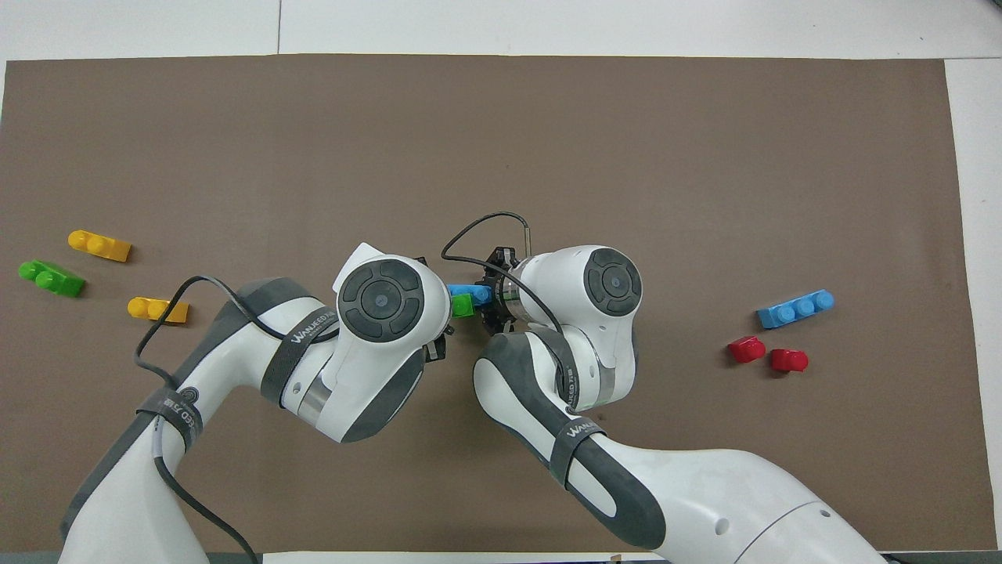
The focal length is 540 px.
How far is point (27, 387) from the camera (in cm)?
84.0
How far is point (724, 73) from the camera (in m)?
0.894
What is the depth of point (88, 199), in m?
0.879
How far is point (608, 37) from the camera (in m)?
0.910
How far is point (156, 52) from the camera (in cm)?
91.1
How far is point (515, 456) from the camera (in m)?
0.829
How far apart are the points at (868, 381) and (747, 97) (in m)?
0.494
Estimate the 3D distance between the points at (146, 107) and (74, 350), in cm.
40.8
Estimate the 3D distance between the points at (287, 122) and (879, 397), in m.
1.046
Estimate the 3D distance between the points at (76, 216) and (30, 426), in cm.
33.5
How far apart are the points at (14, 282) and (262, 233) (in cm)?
40.2
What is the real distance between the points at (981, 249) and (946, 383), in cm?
22.4
